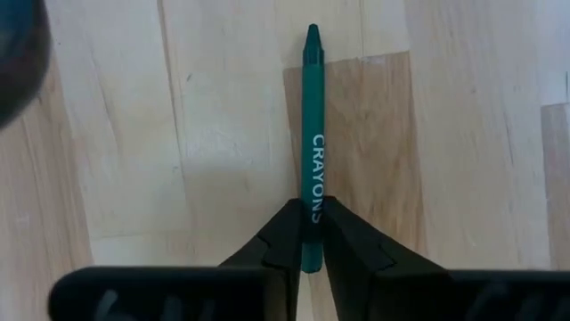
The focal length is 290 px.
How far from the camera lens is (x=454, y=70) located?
80 mm

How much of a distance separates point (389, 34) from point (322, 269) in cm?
7.3

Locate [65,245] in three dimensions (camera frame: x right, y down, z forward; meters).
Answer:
(-0.078, 0.029, 0.100)

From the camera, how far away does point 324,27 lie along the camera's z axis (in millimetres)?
81

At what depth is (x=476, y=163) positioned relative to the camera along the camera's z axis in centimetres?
8.4

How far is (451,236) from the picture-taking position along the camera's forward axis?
0.087m

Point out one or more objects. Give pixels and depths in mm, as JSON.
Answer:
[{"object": "green crayon", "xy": [312, 134], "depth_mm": 82}]

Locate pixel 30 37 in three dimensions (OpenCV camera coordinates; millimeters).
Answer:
(-79, -39, 89)

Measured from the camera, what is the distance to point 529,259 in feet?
0.293

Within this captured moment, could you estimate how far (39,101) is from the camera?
0.092 metres

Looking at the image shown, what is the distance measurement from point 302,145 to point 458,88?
0.047 metres

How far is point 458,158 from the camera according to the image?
8.4cm

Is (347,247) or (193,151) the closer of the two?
(347,247)

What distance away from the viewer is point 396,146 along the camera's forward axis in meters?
0.084

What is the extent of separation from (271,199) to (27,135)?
0.083 meters

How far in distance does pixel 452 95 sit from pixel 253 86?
57 millimetres

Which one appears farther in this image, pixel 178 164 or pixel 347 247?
pixel 178 164
